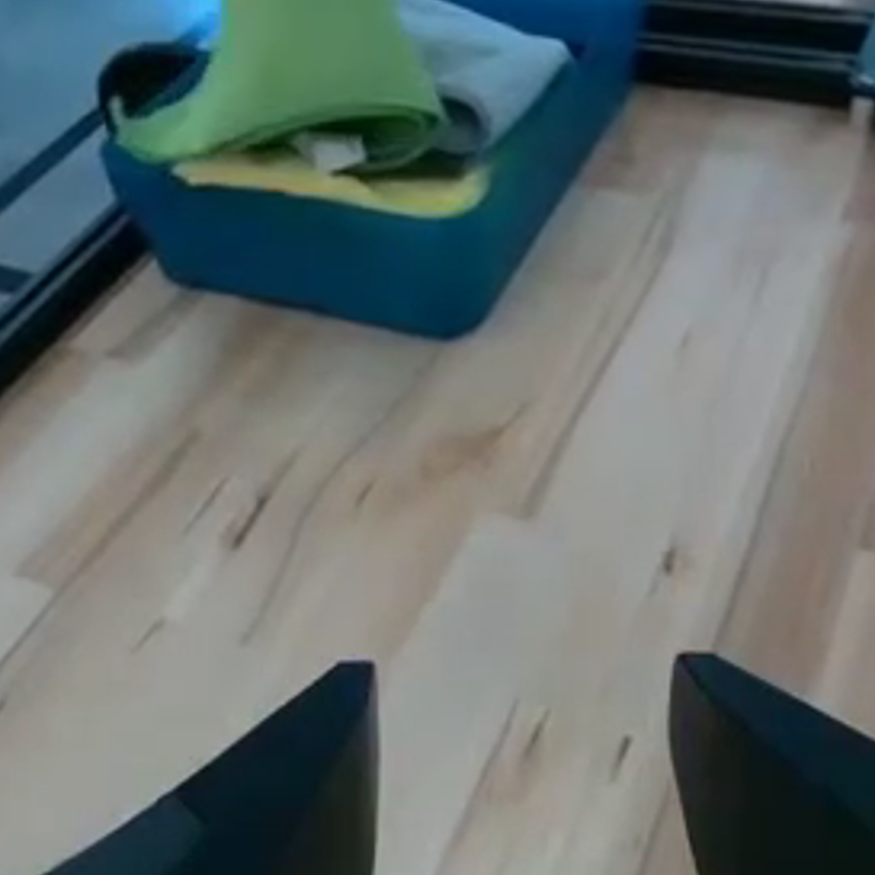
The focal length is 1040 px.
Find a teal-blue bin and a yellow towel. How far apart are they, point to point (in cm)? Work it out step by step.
Teal-blue bin: at (408, 274), depth: about 43.0 cm
Yellow towel: at (431, 197), depth: about 41.3 cm
Difference across the image: about 2.8 cm
Depth difference = 43.0 - 41.3 = 1.7 cm
Total distance = sqrt(difference across the image^2 + depth difference^2) = sqrt(2.8^2 + 1.7^2) = 3.3 cm
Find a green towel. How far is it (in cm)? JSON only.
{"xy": [318, 65], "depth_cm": 39.3}
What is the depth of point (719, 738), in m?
0.090
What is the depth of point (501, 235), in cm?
44.3
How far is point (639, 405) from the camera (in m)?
0.418
